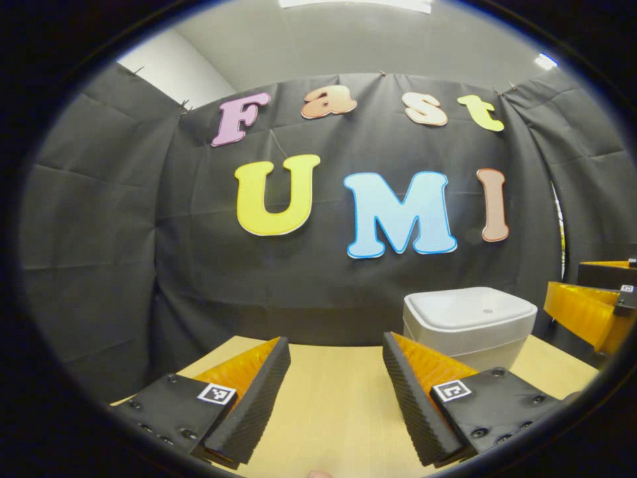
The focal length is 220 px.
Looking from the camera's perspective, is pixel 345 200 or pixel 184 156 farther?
pixel 184 156

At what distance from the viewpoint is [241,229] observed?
0.814 m

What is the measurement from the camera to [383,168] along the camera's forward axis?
0.770 metres

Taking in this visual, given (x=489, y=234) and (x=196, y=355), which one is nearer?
(x=489, y=234)

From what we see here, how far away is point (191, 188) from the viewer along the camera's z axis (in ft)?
2.938

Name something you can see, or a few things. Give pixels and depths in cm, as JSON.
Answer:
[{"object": "bin", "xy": [470, 325], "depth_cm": 21.7}, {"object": "black cloth wall", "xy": [208, 265], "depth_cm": 82.8}]

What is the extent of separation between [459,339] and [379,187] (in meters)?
0.661

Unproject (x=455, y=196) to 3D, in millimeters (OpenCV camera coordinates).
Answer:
(545, -199, 707)

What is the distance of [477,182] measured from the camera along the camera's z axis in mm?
690

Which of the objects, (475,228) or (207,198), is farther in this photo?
(207,198)

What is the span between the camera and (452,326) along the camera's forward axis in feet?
0.746

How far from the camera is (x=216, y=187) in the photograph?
0.866 metres

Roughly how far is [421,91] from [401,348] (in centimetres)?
125.8

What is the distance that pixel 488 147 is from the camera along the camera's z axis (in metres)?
0.681

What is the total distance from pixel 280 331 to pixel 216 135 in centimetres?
112.6

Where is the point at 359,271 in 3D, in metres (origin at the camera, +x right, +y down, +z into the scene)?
(0.144, 0.128, 0.720)

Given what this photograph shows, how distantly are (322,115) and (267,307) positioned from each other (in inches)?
38.72

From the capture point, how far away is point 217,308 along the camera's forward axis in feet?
2.655
